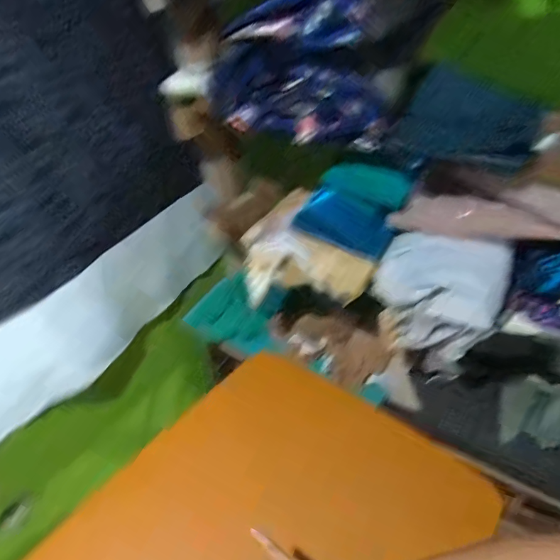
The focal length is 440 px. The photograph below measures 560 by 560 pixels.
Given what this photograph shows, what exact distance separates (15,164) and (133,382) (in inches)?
24.21

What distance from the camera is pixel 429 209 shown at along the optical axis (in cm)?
64.4

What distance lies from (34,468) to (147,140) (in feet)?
2.636

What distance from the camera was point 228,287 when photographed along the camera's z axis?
3.365 feet

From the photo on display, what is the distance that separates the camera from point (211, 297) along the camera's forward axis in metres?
1.083

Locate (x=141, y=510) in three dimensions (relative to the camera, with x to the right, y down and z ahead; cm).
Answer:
(-23.1, 38.6, 73.4)

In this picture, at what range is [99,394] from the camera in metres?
1.110

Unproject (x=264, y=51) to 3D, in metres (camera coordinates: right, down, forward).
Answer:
(-0.022, -0.321, 0.611)

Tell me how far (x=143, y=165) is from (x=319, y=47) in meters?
0.465

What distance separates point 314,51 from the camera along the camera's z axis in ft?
1.905

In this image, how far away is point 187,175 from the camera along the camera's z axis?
96.2cm

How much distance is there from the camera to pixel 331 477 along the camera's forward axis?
0.771 metres

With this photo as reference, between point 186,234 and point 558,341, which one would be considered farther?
point 186,234

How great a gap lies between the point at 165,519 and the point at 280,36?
2.521 ft

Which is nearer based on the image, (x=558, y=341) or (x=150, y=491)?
(x=558, y=341)

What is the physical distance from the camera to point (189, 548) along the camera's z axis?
28.52 inches

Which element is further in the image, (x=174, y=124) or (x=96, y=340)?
(x=96, y=340)

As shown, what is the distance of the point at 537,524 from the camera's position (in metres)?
0.691

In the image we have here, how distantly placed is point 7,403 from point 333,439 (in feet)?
2.480

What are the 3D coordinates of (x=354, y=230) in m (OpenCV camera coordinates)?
(0.120, -0.080, 0.704)

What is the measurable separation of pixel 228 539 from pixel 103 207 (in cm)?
65.8

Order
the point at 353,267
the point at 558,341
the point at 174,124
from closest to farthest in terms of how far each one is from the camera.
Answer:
the point at 558,341, the point at 353,267, the point at 174,124

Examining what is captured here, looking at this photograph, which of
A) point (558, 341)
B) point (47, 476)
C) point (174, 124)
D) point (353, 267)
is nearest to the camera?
point (558, 341)
